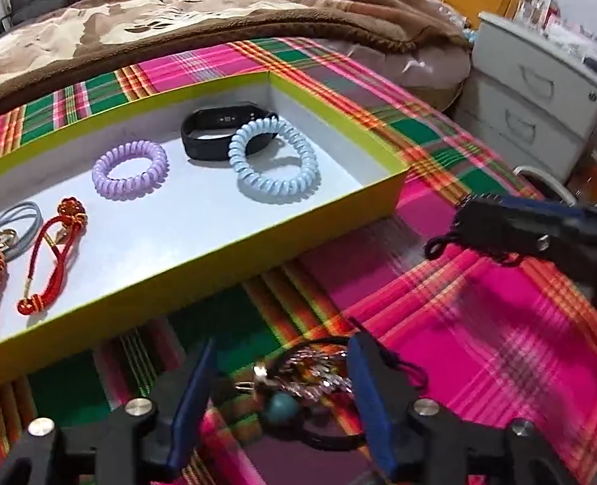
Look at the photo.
(1) Say which is nearer to the lens: the yellow-walled box at (153,285) or the brown blanket at (175,15).
Solution: yellow-walled box
(2) How much distance separates the camera from the plaid cloth at (481,343)? Measure in centimetres. Number only.
Solution: 14.2
(3) How much distance separates the camera from the teal bead at (286,407)? Measure in centimetres. Number only.
Solution: 11.4
(4) Which is the more faraway one, point (315,336) or point (159,196)?
Solution: point (159,196)
